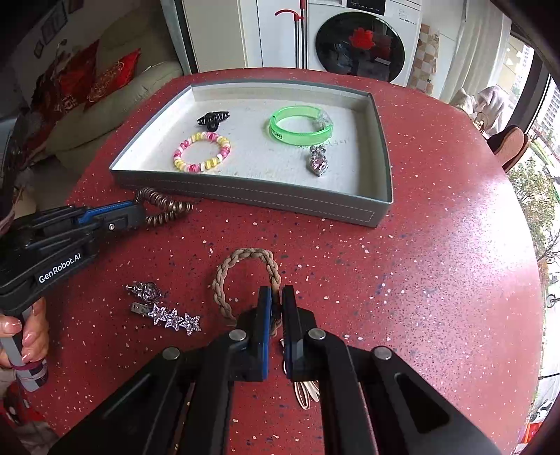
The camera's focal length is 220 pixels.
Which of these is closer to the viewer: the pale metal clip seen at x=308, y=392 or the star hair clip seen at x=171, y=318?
pale metal clip

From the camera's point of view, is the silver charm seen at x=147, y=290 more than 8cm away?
Yes

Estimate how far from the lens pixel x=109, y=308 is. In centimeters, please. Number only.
15.1

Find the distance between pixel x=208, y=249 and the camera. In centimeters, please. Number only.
17.4

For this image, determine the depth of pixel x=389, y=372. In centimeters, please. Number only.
5.0

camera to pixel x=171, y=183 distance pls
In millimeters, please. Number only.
184

